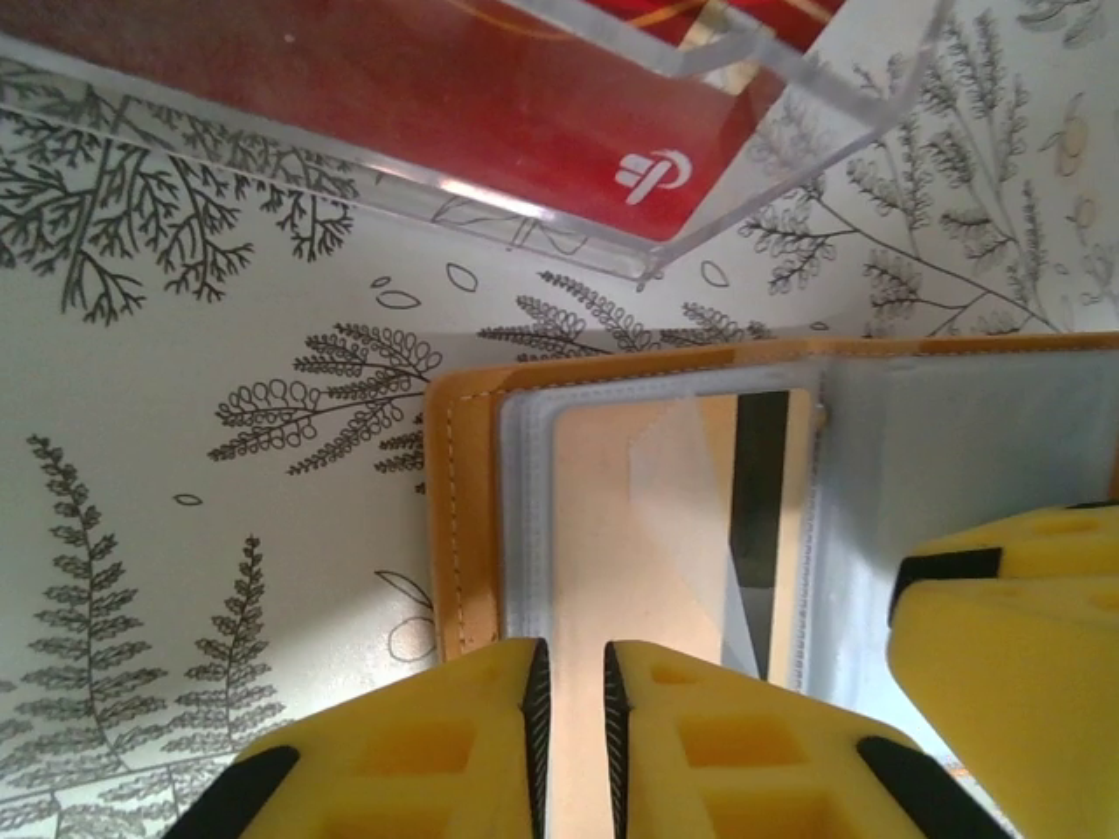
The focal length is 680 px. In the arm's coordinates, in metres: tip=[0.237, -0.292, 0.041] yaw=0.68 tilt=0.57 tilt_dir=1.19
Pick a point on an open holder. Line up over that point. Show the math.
Open holder: pixel (458, 525)
Spot straight below the gripper: (531, 625)
Error right in the picture ≈ -0.010 m
Error up in the picture ≈ 0.017 m
Picture right, in the arm's axes = (cos(yaw), sin(yaw)) = (cos(0.68), sin(0.68)) = (0.778, 0.629)
Picture up, in the arm's axes = (-sin(yaw), cos(yaw)) = (-0.629, 0.778)
Move = error right * picture right + error up * picture up = -0.010 * (0.778, 0.629) + 0.017 * (-0.629, 0.778) = (-0.018, 0.007) m
Goal = tip + move = (0.237, -0.292) + (-0.018, 0.007) = (0.219, -0.285) m
Length of the move = sqrt((-0.018)^2 + 0.007^2) = 0.019 m
Lined up already (within 0.02 m)? 0.019 < 0.02, so yes
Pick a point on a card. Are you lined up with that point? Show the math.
Card: pixel (756, 507)
Spot straight below the gripper: (531, 625)
Error right in the picture ≈ 0.045 m
Error up in the picture ≈ 0.013 m
Picture right, in the arm's axes = (cos(yaw), sin(yaw)) = (cos(0.68), sin(0.68)) = (0.778, 0.629)
Picture up, in the arm's axes = (-sin(yaw), cos(yaw)) = (-0.629, 0.778)
Move = error right * picture right + error up * picture up = 0.045 * (0.778, 0.629) + 0.013 * (-0.629, 0.778) = (0.027, 0.038) m
Goal = tip + move = (0.237, -0.292) + (0.027, 0.038) = (0.264, -0.254) m
Length of the move = sqrt(0.027^2 + 0.038^2) = 0.047 m
Lined up (within 0.02 m)? 0.047 >= 0.02, so no
